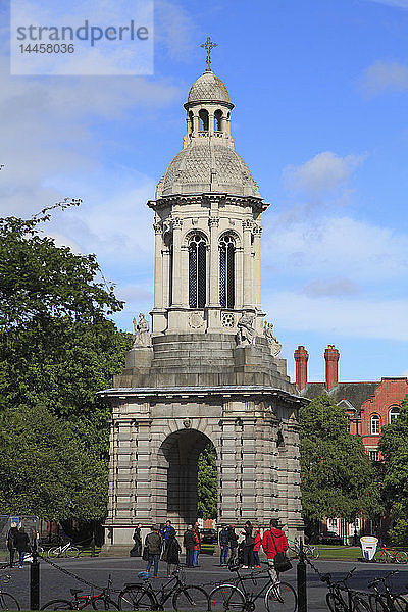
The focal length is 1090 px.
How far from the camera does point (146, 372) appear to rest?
2067 inches

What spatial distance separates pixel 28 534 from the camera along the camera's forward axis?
45.7 m

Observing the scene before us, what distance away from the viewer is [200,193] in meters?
55.5

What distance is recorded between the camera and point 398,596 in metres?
23.8

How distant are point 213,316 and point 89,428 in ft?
60.2

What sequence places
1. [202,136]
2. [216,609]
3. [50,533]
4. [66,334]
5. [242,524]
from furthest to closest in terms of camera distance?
[50,533], [202,136], [242,524], [66,334], [216,609]

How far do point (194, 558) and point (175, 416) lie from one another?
8.57 metres

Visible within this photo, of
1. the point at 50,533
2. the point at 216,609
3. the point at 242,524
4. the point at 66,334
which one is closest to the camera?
the point at 216,609

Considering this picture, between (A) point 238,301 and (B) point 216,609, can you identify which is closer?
(B) point 216,609

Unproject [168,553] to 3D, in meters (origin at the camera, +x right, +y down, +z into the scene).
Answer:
(-1.19, 8.38, 36.94)

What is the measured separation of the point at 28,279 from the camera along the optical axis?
36.0m

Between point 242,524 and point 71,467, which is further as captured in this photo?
point 71,467

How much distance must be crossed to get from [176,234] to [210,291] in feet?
11.4

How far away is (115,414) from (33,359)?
1108cm

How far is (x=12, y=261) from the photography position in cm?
3591

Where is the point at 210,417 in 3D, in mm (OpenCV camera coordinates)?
(309, 5202, 50781)

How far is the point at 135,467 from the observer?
169ft

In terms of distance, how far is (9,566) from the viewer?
143ft

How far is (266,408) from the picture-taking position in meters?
50.8

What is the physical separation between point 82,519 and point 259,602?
39389mm

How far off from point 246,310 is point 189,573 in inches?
707

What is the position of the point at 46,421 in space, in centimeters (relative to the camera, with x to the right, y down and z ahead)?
(-921, 676, 6369)

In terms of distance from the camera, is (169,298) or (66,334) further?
(169,298)
